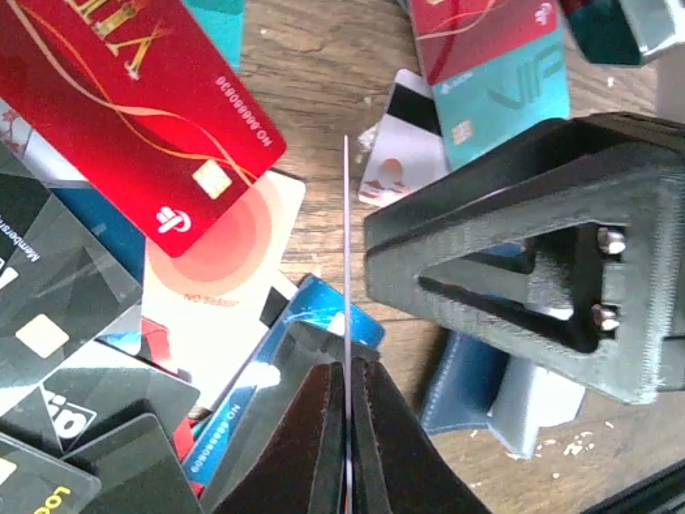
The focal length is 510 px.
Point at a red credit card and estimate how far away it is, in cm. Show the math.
Location: (80, 34)
Opposite edges: (52, 144), (186, 9)
Apparent size = sqrt((186 - 52)**2 + (144 - 9)**2) = 190 px
Real size ~ 5.4 cm
Depth = focal length * real size / apparent size = 510 * 5.4 / 190 = 14.5 cm
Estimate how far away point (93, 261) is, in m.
0.14
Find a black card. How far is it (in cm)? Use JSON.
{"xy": [135, 462], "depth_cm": 16.5}
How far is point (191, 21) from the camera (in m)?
0.15
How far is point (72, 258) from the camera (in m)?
0.14
